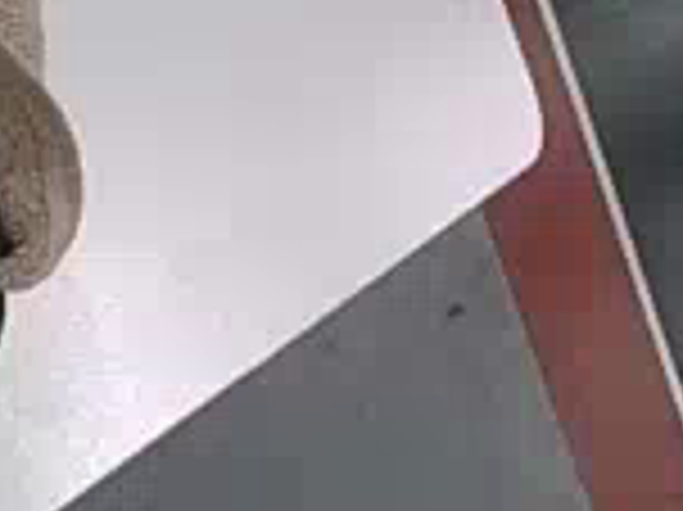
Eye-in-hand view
**Question:** Tell me the distance from the viewpoint to the spot at pixel [282, 504].
A. 1.53 m
B. 2.80 m
**Answer:** A. 1.53 m

**Question:** If I'm looking through this camera, how far away is the spot at pixel [658, 52]?
A. 0.84 m
B. 0.38 m
C. 4.05 m
D. 1.84 m
**Answer:** C. 4.05 m

**Question:** Which of the spot at pixel [676, 237] and the spot at pixel [187, 106] is at the greater distance from the camera?
A. the spot at pixel [187, 106]
B. the spot at pixel [676, 237]
**Answer:** B. the spot at pixel [676, 237]

**Question:** Estimate the real-world distance between the spot at pixel [282, 504] and the spot at pixel [676, 237].
A. 2.53 m
B. 1.26 m
**Answer:** A. 2.53 m

